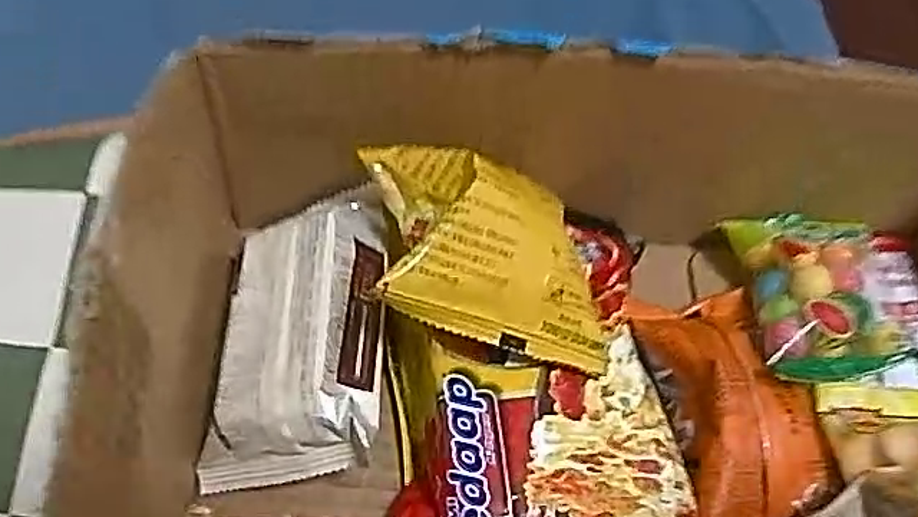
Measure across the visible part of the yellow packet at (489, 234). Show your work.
Physical span: about 6.0 cm
Opposite edges: (447, 333), (516, 171)
Span in pixels = sqrt((516 - 447)^2 + (333 - 171)^2) = 176 px
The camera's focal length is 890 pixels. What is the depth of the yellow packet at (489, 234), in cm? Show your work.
Distance from the camera = focal length * physical span / span in pixels = 890 * 6.0 / 176 = 30.3 cm
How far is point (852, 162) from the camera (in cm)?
32.8
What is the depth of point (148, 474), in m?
0.271
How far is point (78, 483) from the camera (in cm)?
22.3
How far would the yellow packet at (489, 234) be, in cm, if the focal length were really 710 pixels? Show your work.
Distance from the camera = focal length * physical span / span in pixels = 710 * 6.0 / 176 = 24.2 cm
